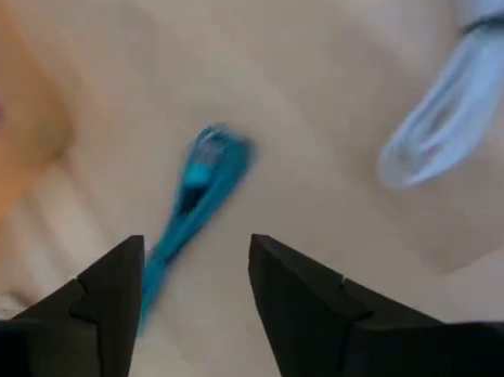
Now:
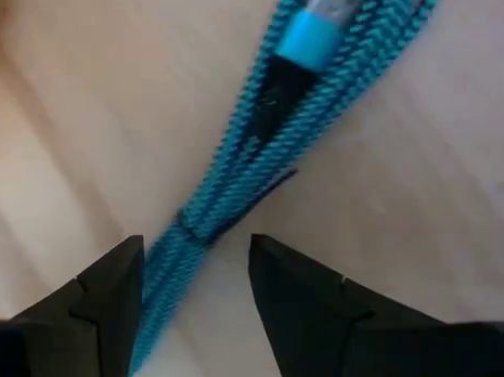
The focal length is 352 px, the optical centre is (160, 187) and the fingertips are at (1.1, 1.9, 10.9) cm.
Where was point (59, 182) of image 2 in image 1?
[96, 232]
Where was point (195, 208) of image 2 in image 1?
[161, 244]
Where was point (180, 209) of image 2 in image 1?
[154, 246]
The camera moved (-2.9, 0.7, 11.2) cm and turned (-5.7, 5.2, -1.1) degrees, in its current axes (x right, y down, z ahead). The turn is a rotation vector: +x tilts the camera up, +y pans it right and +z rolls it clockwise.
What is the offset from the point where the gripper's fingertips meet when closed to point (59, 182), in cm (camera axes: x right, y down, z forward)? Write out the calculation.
Match in image 1: (96, 232)
Lens distortion: small, but the shift is too small to rely on once the turn is undone
Depth by eye ≈ 13.4 cm
Right of the camera = (x − centre x) × depth ÷ focal length = (59 − 160) × 13.4 ÷ 352 = -3.8 cm
Down from the camera = (y − centre y) × depth ÷ focal length = (182 − 187) × 13.4 ÷ 352 = -0.2 cm
Offset = (right, down, depth) − fingertips = (-3.8, -0.2, 13.4) − (1.1, 1.9, 10.9) = (-4.9, -2.1, 2.5) cm
Between the fingers? no
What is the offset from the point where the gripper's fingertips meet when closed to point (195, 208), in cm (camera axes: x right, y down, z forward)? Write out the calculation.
Match in image 1: (161, 244)
Lens distortion: small
Without the rotation = (161, 244) rotated by (5.7, -5.2, 1.1) degrees = (128, 208)
Disparity in x = 128 − 195 = -67 px
Pixels from centre = 128 − 160 = -32 px
Depth = (focal length × move right − pixels from centre × move ahead) ÷ disparity = (352 × (-2.9) − (-32) × 11.2) ÷ (-67) = (-1020.8 − (-358.4)) ÷ (-67) = -662.4 ÷ (-67) = 9.9 cm
Right of the camera = (x − centre x) × depth ÷ focal length = (195 − 160) × 9.9 ÷ 352 = 1.0 cm
Down from the camera = (y − centre y) × depth ÷ focal length = (208 − 187) × 9.9 ÷ 352 = 0.6 cm
Offset = (right, down, depth) − fingertips = (1.0, 0.6, 9.9) − (1.1, 1.9, 10.9) = (-0.1, -1.3, -1.0) cm
Between the fingers? maybe
